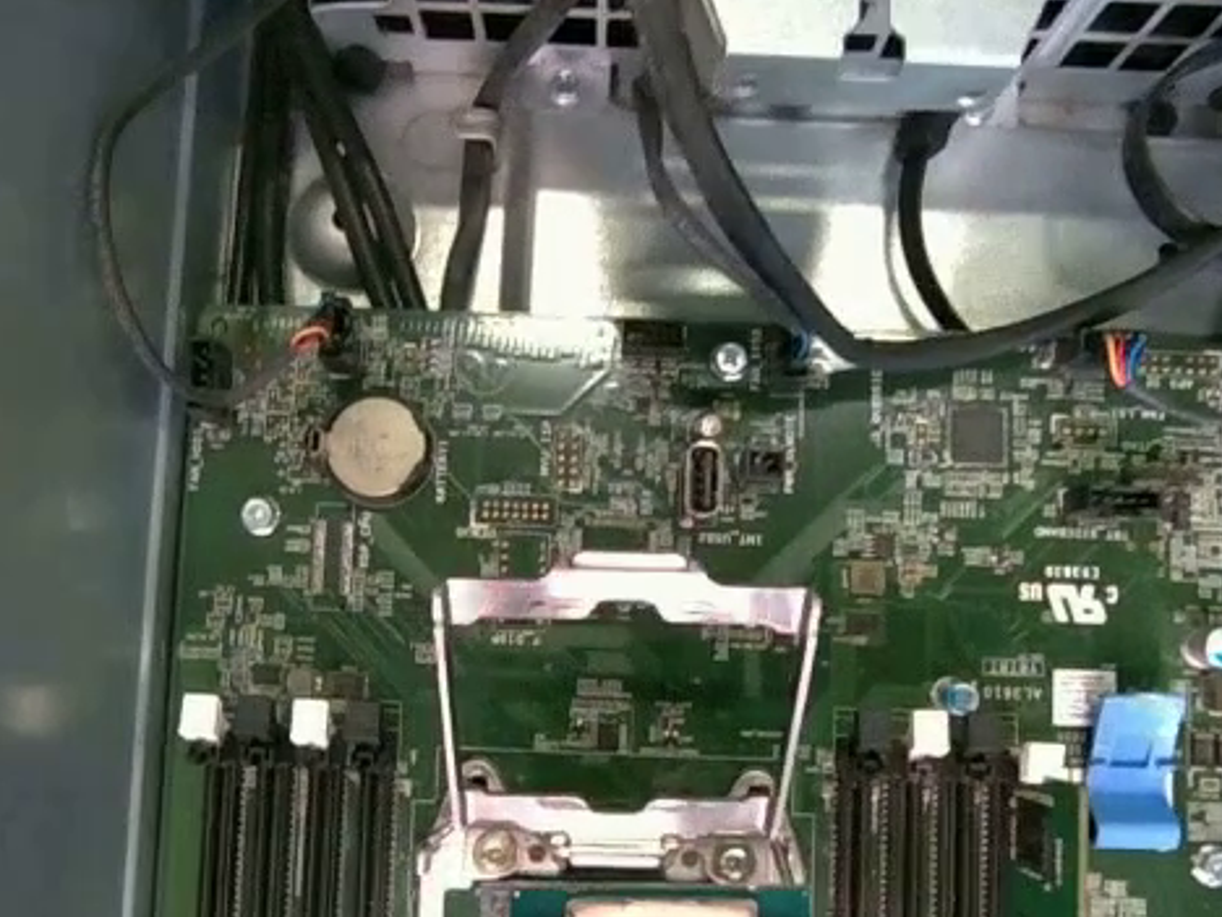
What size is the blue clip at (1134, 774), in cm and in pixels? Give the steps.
Physical size ≈ 3.0 cm
Edge pixels: (1133, 850), (1136, 696)
Size in pixels = √((1136 − 1133)² + (850 − 696)²) = 154 px
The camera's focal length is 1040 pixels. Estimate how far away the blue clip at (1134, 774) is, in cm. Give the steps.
Depth = focal length × physical size / size in pixels = 1040 × 3.0 / 154 = 20.3 cm
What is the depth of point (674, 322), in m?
0.212
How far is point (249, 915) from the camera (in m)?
0.201
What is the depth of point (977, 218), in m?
0.231
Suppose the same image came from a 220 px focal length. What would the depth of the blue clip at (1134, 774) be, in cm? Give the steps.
Depth = focal length × physical size / size in pixels = 220 × 3.0 / 154 = 4.3 cm
